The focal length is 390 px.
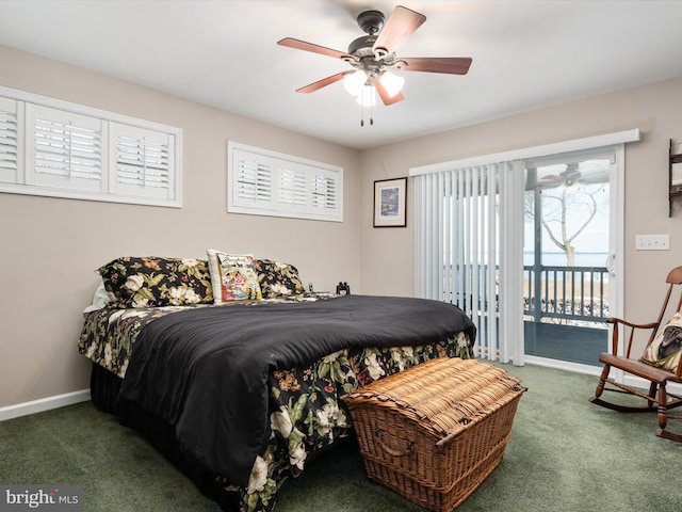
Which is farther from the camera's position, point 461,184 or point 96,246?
point 461,184

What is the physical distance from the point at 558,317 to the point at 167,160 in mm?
4370

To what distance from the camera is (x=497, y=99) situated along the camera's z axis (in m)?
3.50

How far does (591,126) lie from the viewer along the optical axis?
3.44 m

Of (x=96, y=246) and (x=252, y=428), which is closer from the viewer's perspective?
(x=252, y=428)

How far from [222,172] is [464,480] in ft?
10.4

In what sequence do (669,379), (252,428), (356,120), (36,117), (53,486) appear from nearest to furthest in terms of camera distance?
1. (252,428)
2. (53,486)
3. (669,379)
4. (36,117)
5. (356,120)

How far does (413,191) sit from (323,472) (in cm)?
346

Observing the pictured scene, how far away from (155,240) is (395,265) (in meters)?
2.73

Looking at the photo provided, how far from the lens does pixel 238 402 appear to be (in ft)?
4.62

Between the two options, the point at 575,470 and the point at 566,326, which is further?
the point at 566,326

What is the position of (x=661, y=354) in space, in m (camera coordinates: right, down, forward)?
(2.06, 0.64, 2.54)

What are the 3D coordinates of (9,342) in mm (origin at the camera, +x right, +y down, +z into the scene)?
(-2195, 574, 2602)

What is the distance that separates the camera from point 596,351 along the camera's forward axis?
3916 mm

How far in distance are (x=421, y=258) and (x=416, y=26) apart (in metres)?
2.93

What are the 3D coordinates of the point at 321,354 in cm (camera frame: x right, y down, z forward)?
(-8, 42, 167)

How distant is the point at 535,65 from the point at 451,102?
0.81 meters

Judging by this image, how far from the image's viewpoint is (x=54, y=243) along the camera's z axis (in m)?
2.76

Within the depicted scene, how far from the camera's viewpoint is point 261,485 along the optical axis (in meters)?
1.45

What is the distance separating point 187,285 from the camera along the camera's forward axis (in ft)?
9.70

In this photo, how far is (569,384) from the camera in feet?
10.6

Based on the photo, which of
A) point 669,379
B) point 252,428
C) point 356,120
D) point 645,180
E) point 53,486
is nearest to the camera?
point 252,428

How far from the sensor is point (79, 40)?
2.53 metres
